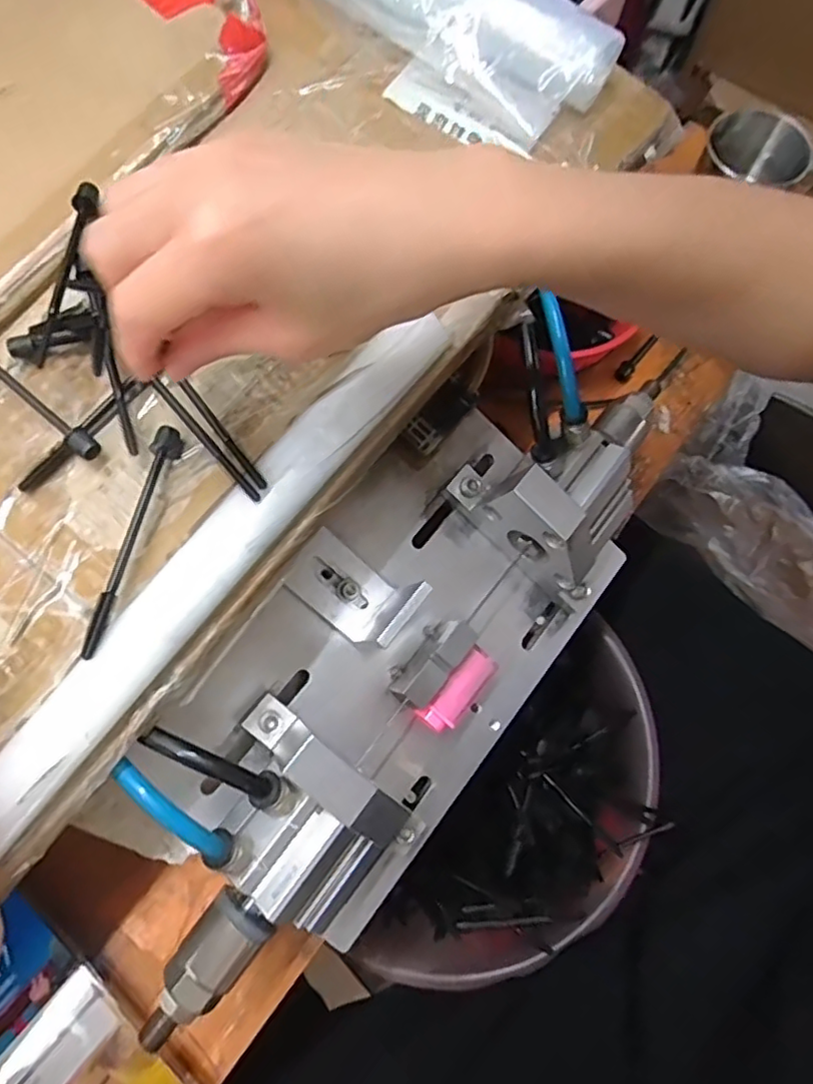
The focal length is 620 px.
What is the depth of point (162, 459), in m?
0.246
